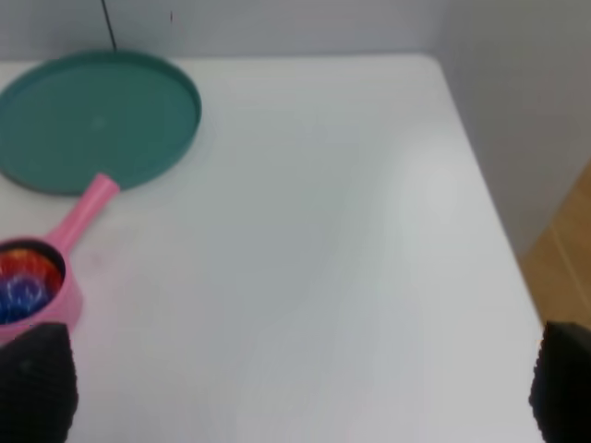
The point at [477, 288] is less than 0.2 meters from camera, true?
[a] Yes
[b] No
[b] No
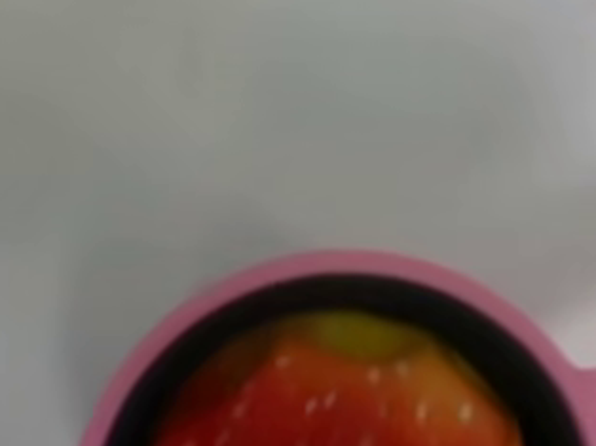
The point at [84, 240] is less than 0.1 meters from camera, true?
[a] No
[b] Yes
[a] No
